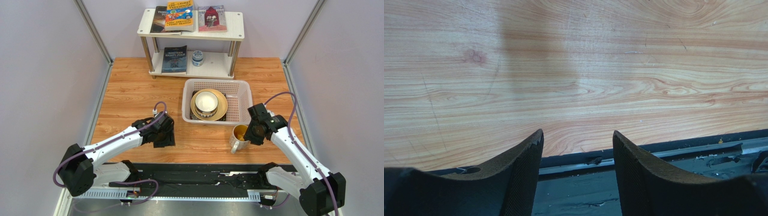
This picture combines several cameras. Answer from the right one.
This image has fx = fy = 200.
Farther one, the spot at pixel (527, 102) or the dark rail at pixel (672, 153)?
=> dark rail at pixel (672, 153)
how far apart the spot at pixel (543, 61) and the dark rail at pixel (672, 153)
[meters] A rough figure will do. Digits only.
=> 0.23
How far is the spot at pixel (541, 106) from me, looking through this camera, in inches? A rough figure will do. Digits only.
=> 7
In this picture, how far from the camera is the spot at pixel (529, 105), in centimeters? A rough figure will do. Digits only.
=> 18
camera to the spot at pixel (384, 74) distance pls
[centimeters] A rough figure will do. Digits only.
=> 14
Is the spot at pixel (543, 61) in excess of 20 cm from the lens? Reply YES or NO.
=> NO
